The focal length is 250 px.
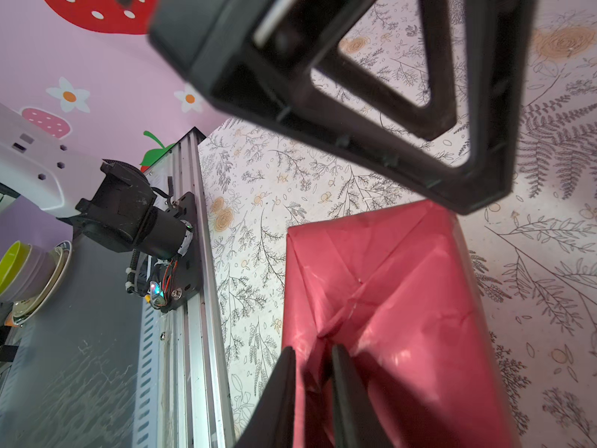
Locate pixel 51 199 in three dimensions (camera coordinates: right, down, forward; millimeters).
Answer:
(-244, -23, 264)

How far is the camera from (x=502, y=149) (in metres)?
0.059

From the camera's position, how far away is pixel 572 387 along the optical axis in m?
0.144

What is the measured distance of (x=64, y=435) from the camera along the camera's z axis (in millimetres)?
365

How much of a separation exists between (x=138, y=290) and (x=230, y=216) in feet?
0.592

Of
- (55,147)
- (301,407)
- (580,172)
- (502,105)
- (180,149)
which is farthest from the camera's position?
(180,149)

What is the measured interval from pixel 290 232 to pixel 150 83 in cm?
58.2

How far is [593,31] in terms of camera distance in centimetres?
22.3

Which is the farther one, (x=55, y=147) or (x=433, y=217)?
(x=55, y=147)

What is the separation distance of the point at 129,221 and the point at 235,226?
0.127m

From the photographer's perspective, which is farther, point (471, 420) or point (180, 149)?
point (180, 149)

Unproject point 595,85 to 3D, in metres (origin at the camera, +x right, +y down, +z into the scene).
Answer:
(0.264, -0.115, 0.204)

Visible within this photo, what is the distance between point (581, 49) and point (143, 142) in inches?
29.50

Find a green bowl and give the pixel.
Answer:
(9, 271)

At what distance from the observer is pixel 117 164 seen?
1.043ft

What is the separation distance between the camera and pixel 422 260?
89 millimetres

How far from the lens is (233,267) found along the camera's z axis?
34.1 centimetres

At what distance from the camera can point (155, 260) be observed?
1.335 ft
